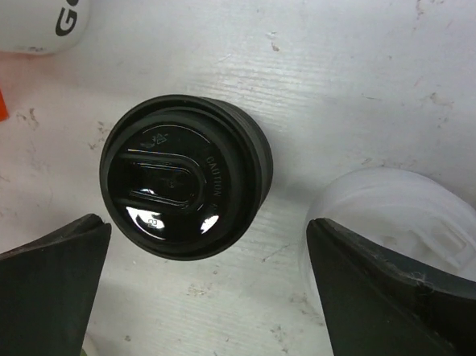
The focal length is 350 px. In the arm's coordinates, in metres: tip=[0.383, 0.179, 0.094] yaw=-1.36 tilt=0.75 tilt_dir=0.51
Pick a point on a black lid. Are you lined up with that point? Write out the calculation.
Black lid: at (179, 165)
Going straight down, the gripper lands at: (218, 211)
Gap right in the picture ~ -0.020 m
Gap up in the picture ~ 0.023 m
Picture right, in the arm's axes = (cos(yaw), sin(yaw)) = (cos(-1.36), sin(-1.36)) = (0.209, -0.978)
Picture up, in the arm's axes = (-sin(yaw), cos(yaw)) = (0.978, 0.209)
Move = gap right * picture right + gap up * picture up = -0.020 * (0.209, -0.978) + 0.023 * (0.978, 0.209) = (0.018, 0.024) m
New position = tip + move = (0.383, 0.179) + (0.018, 0.024) = (0.401, 0.203) m
Distance to move = sqrt(0.018**2 + 0.024**2) = 0.030 m
Lined up (within 0.02 m)? 0.030 >= 0.02, so no
